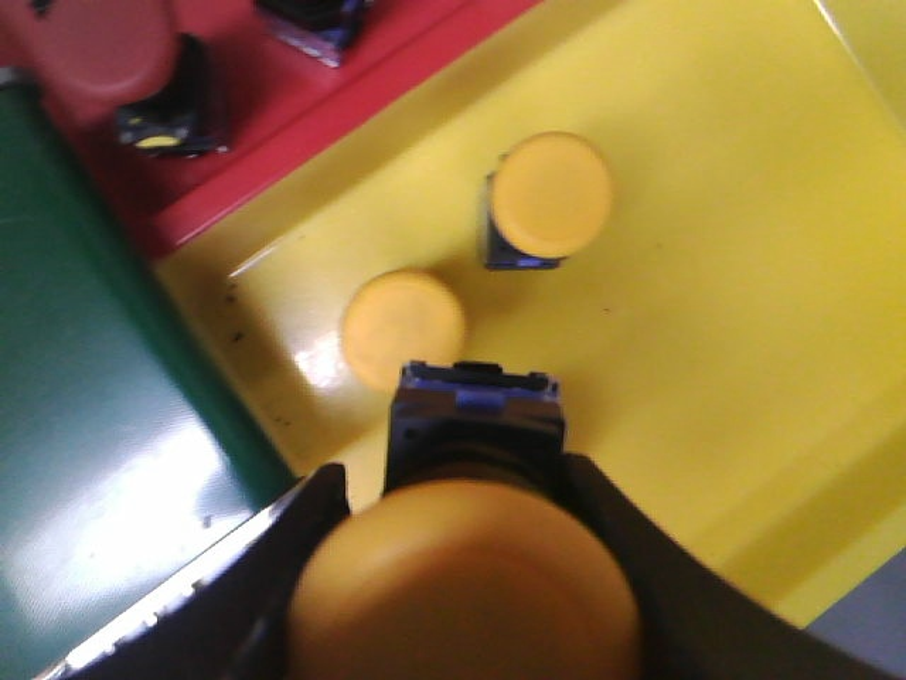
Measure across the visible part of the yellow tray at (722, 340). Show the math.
Actual span ≈ 24.4 cm
Opposite edges: (442, 72), (813, 616)
Span in pixels = √((813 - 442)² + (616 - 72)²) = 658 px
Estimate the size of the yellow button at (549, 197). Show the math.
Actual span ≈ 3.9 cm
Opposite edges: (507, 240), (596, 150)
Span in pixels = √((596 - 507)² + (240 - 150)²) = 127 px
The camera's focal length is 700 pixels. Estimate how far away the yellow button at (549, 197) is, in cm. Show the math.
Depth = focal length × actual span / span in pixels = 700 × 3.9 / 127 = 21.5 cm
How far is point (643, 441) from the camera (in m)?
0.290
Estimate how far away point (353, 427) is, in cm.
28.3
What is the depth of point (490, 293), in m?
0.287
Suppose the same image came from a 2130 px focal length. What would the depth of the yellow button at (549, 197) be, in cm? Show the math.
Depth = focal length × actual span / span in pixels = 2130 × 3.9 / 127 = 65.4 cm
